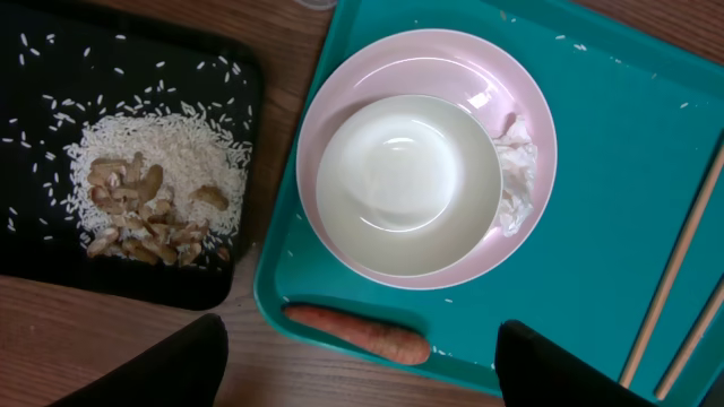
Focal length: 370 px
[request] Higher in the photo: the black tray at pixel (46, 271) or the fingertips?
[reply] the black tray at pixel (46, 271)
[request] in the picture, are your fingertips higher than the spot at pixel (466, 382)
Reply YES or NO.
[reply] YES
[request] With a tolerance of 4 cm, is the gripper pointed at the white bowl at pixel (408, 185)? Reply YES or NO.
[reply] NO
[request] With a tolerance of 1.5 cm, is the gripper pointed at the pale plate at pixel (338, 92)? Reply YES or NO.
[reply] NO
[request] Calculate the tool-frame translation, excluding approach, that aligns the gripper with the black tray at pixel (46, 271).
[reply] 24.1 cm left, then 9.6 cm down
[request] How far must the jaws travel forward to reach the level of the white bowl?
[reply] about 18.7 cm
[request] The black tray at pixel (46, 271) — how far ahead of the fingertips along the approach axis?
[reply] about 15.5 cm
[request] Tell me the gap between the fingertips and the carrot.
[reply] about 21.1 cm
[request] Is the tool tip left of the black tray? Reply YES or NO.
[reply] NO
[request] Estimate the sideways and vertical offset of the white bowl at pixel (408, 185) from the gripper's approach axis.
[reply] 3.5 cm right, then 3.9 cm down
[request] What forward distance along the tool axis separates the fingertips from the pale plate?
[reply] about 18.9 cm
